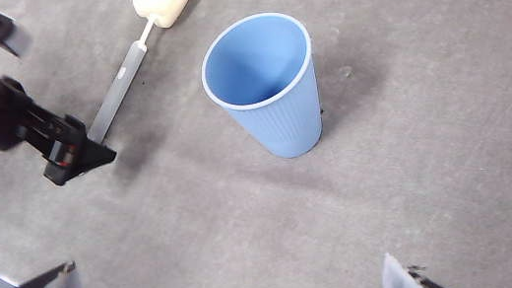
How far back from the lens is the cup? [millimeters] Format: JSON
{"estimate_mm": 400}
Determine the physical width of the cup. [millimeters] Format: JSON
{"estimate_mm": 80}
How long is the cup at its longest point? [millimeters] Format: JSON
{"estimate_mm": 113}
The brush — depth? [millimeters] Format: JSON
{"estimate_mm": 509}
